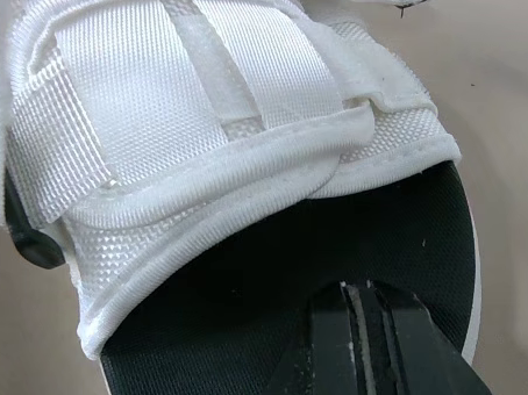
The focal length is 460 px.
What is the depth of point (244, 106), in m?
0.086
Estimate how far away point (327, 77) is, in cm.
9.3
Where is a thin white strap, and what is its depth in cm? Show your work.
Position in the image: (137, 85)
Edge pixels: (86, 108), (191, 64)
Span in pixels = √((191 - 86)² + (108 - 64)²) = 114 px
Physical span ≈ 2.1 cm
Distance = focal length × physical span / span in pixels = 460 × 2.1 / 114 = 8.5 cm
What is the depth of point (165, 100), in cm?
8.4
